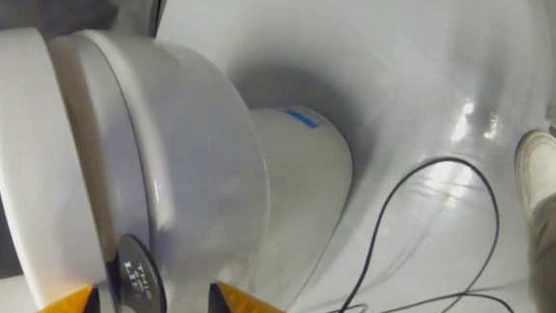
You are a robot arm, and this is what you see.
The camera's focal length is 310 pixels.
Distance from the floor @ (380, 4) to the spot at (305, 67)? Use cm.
20
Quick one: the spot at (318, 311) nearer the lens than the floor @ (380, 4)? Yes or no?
No.
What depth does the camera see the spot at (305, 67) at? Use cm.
55
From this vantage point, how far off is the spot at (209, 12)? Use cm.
68
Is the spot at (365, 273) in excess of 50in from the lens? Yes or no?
No.
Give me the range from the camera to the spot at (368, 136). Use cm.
49
